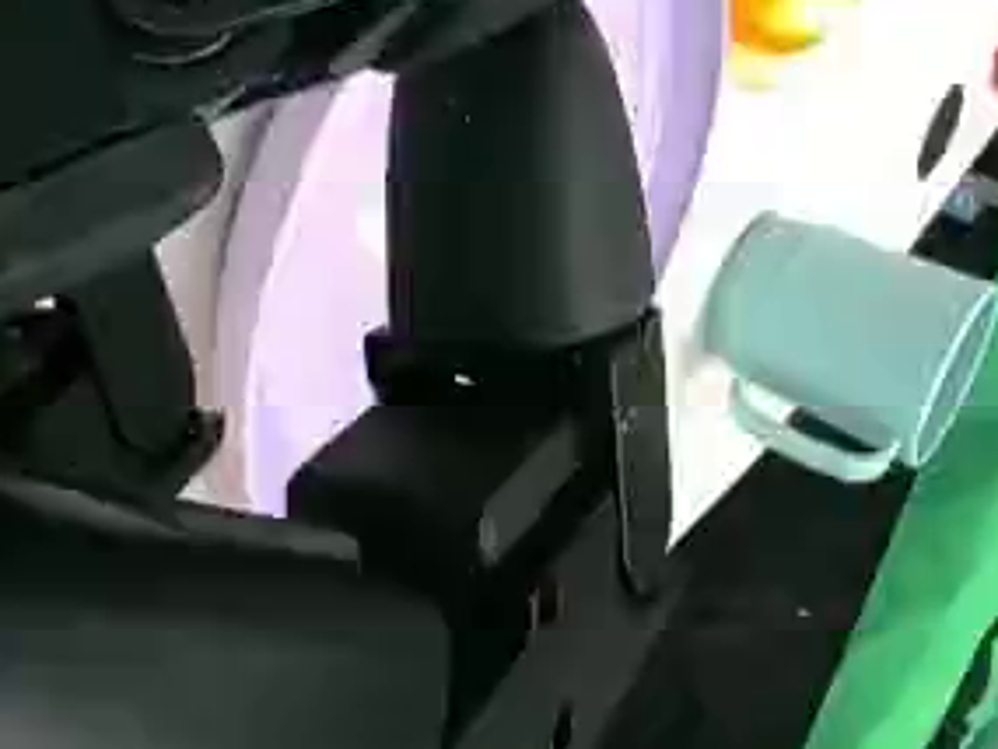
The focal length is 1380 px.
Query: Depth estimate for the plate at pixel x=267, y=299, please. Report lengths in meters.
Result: 0.275m from the camera.
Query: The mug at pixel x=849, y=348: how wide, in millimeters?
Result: My estimate is 114mm.
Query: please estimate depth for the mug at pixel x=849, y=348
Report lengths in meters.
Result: Somewhere near 0.523m.
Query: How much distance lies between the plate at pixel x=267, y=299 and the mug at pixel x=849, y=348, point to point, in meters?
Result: Around 0.310m.
